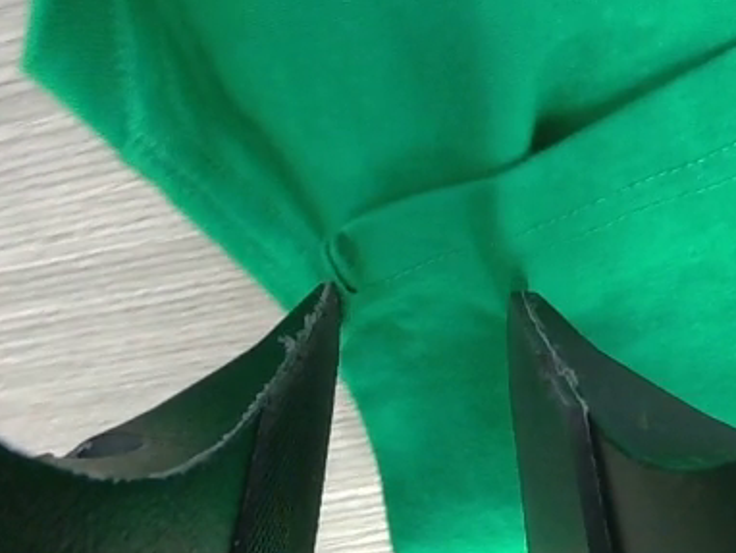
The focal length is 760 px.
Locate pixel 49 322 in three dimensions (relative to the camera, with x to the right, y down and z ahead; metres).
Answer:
(-0.072, 0.010, 0.182)

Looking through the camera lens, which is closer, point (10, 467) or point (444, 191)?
point (10, 467)

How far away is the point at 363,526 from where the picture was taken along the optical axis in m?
0.199

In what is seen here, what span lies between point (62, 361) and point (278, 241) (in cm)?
6.6

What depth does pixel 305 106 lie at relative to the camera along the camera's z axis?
141 mm

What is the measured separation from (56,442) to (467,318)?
4.30 inches

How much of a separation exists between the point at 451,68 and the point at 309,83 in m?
0.027

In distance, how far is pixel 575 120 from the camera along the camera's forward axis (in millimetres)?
133

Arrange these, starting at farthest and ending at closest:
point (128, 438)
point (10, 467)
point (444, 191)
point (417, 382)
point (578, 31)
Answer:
point (417, 382), point (444, 191), point (578, 31), point (128, 438), point (10, 467)

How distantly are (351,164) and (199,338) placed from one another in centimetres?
6.0

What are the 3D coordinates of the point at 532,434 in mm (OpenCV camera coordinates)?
(24, 23, 109)

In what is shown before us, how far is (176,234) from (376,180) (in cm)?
4.9

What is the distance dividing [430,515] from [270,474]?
9.3 centimetres

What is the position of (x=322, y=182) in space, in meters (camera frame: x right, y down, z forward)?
(-0.009, -0.019, 0.149)

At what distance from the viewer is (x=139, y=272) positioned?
6.82 inches

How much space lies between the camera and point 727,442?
0.241 ft

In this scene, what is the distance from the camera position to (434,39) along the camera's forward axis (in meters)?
0.128

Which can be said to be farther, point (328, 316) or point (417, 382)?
point (417, 382)

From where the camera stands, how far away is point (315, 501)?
120 mm

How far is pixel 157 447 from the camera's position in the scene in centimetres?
7.8

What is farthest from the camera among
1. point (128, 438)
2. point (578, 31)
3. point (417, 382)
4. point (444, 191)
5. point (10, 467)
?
point (417, 382)

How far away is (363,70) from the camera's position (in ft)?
0.442

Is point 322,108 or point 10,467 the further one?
point 322,108
